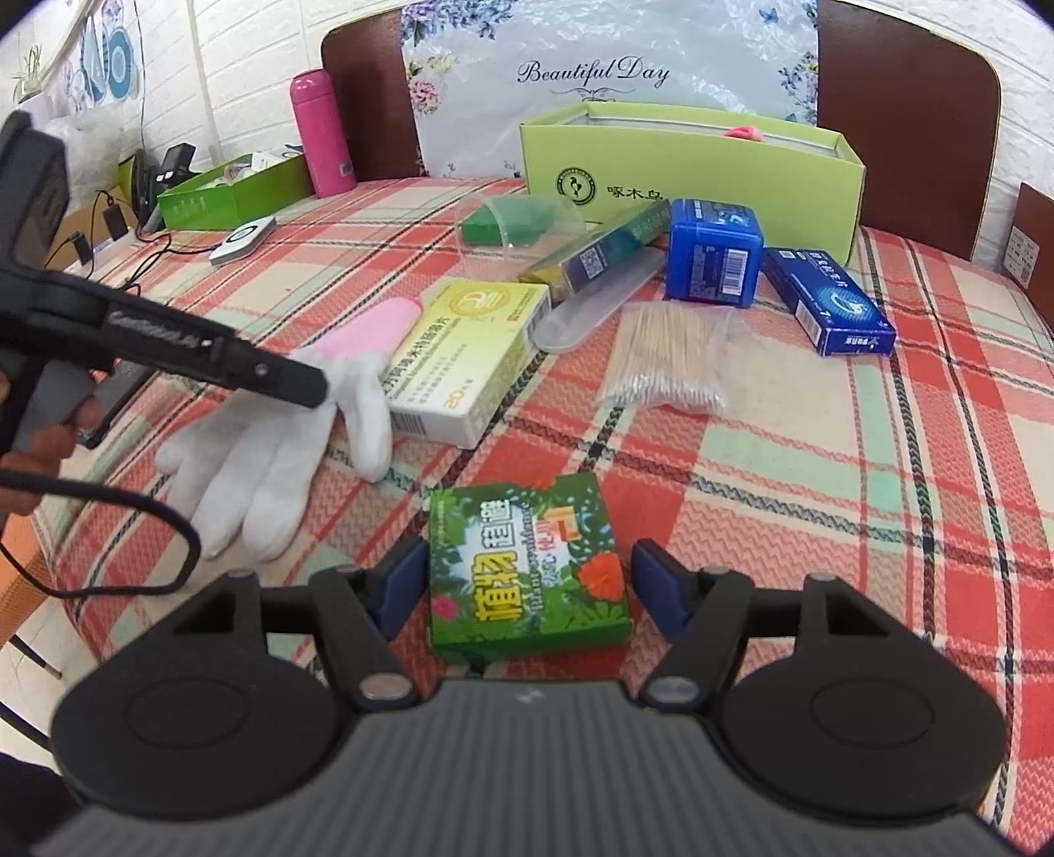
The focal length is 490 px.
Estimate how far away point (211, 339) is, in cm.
14.5
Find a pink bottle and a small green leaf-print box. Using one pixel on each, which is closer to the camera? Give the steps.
Pink bottle: pixel (323, 136), depth ≈ 54.2 cm
Small green leaf-print box: pixel (527, 567), depth ≈ 13.4 cm
Comparison: 13.4 < 54.2
Answer: small green leaf-print box
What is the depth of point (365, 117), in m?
0.560
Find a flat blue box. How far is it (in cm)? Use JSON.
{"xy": [827, 300], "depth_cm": 25.3}
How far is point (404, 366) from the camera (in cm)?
23.0
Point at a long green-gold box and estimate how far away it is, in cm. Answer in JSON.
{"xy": [597, 251], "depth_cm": 28.3}
